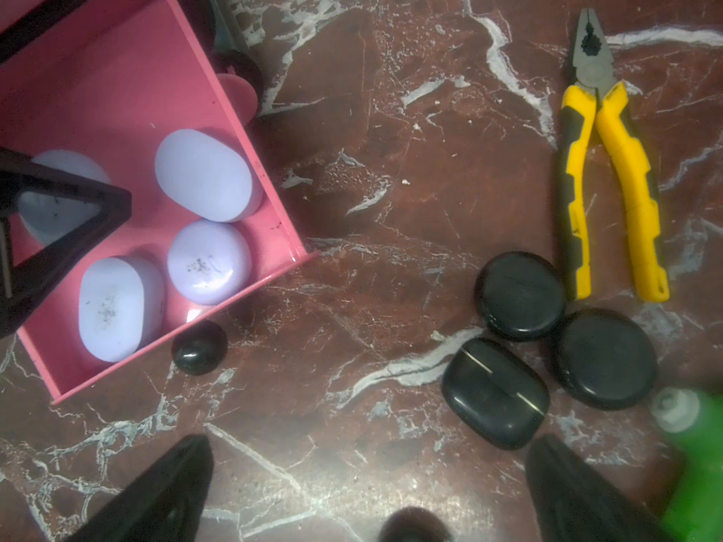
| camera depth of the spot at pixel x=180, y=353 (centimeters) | 19.4 |
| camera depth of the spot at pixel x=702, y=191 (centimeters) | 19.4 |
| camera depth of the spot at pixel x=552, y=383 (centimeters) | 19.7 |
